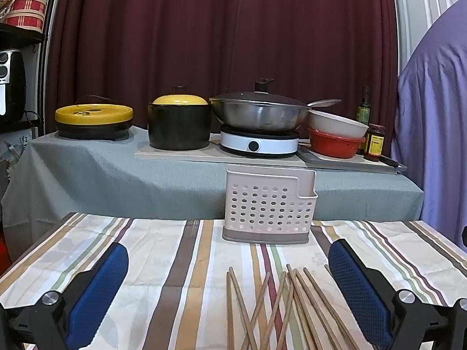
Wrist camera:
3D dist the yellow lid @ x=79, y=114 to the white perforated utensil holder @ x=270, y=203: 652 mm
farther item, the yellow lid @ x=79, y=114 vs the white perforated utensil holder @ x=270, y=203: the yellow lid
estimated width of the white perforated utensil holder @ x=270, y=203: 179 mm
